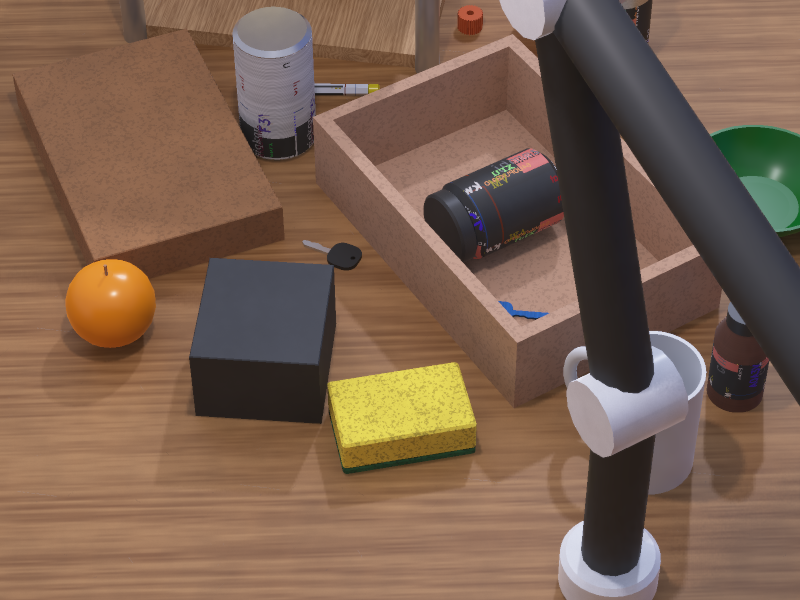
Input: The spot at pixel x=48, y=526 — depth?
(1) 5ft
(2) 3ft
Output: 1
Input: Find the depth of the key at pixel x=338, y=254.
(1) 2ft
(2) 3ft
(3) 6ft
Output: 3
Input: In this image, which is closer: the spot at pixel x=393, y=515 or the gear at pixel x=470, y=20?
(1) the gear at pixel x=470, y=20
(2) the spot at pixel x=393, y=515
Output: 2
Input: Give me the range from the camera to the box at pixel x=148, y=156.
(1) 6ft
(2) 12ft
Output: 1
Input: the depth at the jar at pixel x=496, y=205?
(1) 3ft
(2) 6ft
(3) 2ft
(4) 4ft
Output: 2
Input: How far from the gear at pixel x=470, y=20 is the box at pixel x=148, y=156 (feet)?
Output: 1ft
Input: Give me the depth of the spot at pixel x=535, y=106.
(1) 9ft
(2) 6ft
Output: 2
